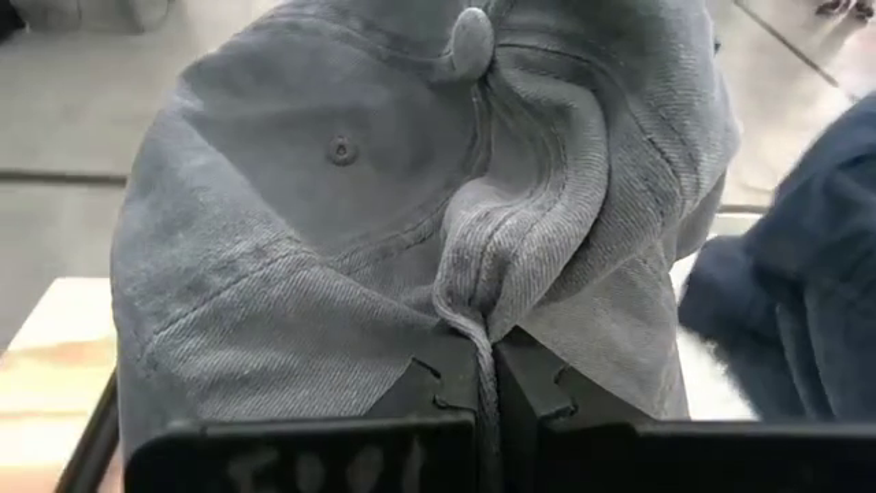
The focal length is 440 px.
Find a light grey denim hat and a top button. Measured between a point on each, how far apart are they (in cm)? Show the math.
Light grey denim hat: pixel (424, 162), depth: about 13.7 cm
Top button: pixel (472, 41), depth: about 12.3 cm
Gap in the image plane: about 3.4 cm
Depth gap = 13.7 - 12.3 = 1.4 cm
Straight-line distance = sqrt(gap in the image plane^2 + depth gap^2) = sqrt(3.4^2 + 1.4^2) = 3.7 cm
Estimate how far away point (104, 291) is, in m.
0.448
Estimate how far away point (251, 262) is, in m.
0.113
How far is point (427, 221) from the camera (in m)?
0.129
